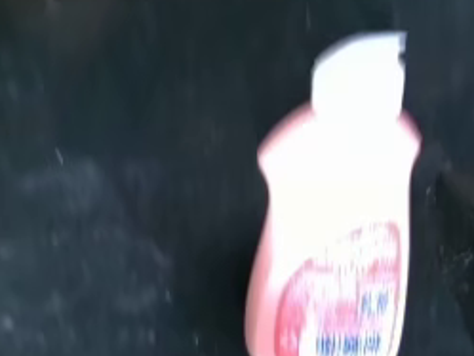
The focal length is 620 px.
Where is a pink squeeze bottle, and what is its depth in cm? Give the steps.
Location: (341, 149)
Edge pixels: (268, 201), (409, 213)
Size in the image = √((409 − 268)² + (213 − 201)²) = 142 px
Actual size ≈ 4.6 cm
Distance = focal length × actual size / size in the image = 620 × 4.6 / 142 = 20.1 cm
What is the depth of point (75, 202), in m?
0.223
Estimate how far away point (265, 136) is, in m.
0.216
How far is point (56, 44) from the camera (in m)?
0.206
